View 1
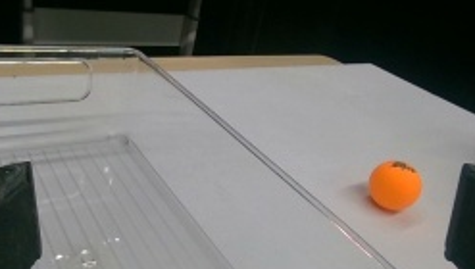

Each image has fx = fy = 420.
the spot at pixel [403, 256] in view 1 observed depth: 0.309 m
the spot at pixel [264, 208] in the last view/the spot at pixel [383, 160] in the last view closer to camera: the spot at pixel [264, 208] in the last view
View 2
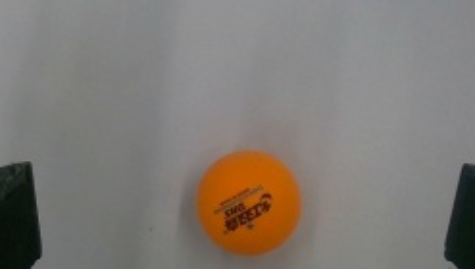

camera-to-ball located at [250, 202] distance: 0.144 m
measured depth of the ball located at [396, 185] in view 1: 0.336 m
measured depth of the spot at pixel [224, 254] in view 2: 0.184 m
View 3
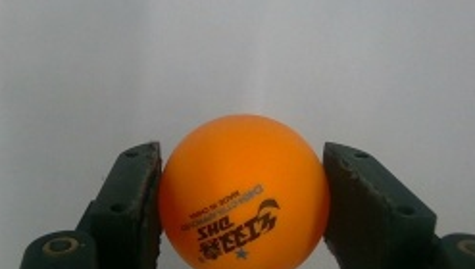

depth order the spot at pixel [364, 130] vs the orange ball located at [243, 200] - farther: the spot at pixel [364, 130]
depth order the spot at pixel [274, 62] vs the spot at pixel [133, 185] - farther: the spot at pixel [274, 62]
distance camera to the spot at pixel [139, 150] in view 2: 0.191 m
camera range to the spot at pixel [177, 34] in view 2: 0.194 m
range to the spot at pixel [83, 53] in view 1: 0.296 m
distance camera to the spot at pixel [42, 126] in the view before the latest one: 0.195 m
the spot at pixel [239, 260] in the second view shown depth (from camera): 0.183 m
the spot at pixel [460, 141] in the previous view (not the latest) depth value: 0.180 m
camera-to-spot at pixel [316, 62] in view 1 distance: 0.774 m
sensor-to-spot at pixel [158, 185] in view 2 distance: 0.189 m
